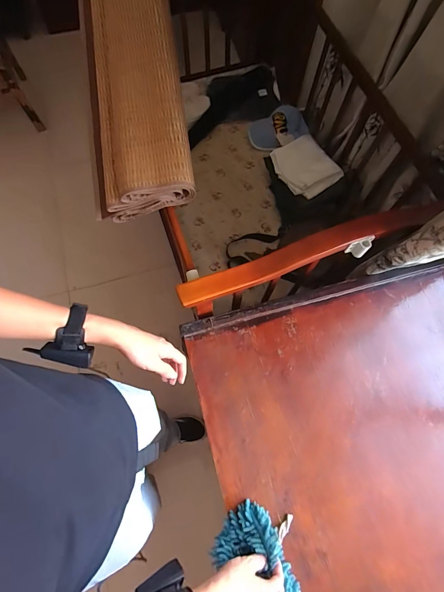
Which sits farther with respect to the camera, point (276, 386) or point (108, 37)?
point (108, 37)

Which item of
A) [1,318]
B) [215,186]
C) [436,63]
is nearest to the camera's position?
[1,318]

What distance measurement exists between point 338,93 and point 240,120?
1.384ft

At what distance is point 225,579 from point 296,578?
0.195 meters

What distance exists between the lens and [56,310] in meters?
0.429

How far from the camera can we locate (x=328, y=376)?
0.690 m

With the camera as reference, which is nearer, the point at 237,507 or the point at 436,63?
the point at 237,507

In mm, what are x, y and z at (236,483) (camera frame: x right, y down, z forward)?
(29, 366, 619)

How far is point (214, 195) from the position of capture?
1.243m

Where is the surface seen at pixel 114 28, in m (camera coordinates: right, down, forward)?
(-0.289, -0.717, 0.849)

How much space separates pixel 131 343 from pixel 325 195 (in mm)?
978

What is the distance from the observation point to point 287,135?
1.290 meters

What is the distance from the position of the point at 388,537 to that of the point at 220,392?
407 millimetres

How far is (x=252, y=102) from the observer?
1356 mm

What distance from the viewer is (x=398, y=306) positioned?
2.485ft

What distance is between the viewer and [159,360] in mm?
510

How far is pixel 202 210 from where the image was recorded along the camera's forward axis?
1209 mm

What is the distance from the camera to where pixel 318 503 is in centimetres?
61.0

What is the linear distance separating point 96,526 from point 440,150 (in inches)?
41.00

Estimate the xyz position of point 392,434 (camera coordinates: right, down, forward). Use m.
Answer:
(0.351, 0.286, 0.653)

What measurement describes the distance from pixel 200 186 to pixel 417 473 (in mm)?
1119

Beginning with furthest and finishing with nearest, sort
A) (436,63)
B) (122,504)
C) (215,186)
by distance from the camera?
1. (215,186)
2. (436,63)
3. (122,504)

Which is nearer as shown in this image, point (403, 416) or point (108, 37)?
point (403, 416)
